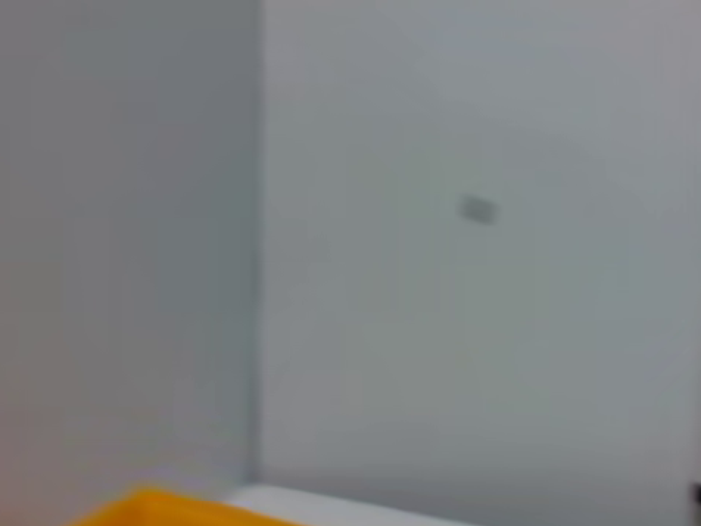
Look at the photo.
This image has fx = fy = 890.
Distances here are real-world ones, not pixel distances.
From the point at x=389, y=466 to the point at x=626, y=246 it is 0.29 m.
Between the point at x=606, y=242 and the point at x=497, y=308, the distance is 0.11 m.
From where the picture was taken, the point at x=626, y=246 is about 0.78 m away.
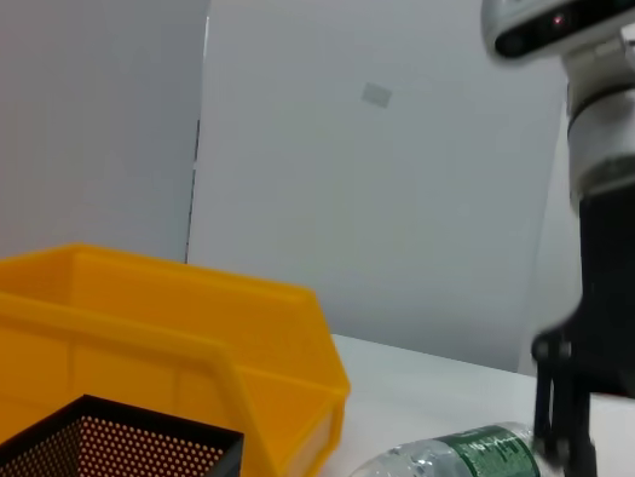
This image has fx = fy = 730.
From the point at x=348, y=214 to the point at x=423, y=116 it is 0.14 m.
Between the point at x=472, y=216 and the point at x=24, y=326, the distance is 0.55 m.
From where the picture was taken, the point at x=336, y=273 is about 0.86 m away.
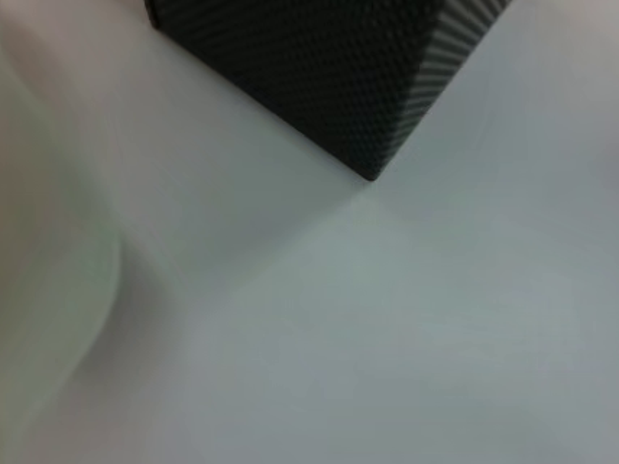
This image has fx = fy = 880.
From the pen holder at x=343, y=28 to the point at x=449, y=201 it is 0.07 m.
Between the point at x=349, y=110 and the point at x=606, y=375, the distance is 0.09 m.
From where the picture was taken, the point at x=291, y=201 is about 0.22 m away.
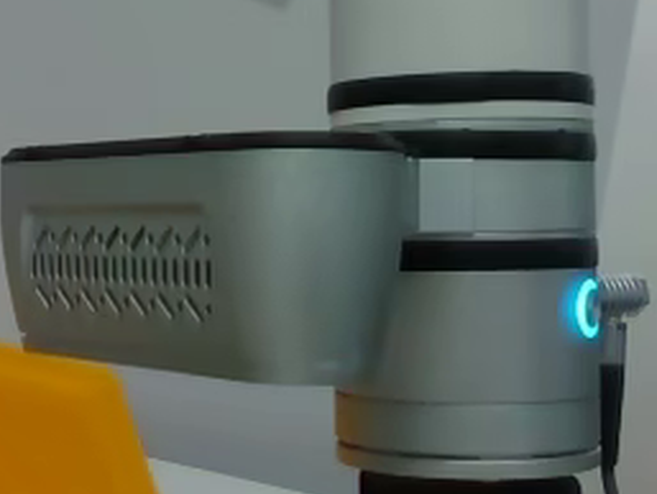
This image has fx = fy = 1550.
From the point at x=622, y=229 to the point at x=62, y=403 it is 2.05 m.
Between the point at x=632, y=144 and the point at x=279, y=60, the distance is 1.67 m.
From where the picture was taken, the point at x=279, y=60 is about 0.87 m away.
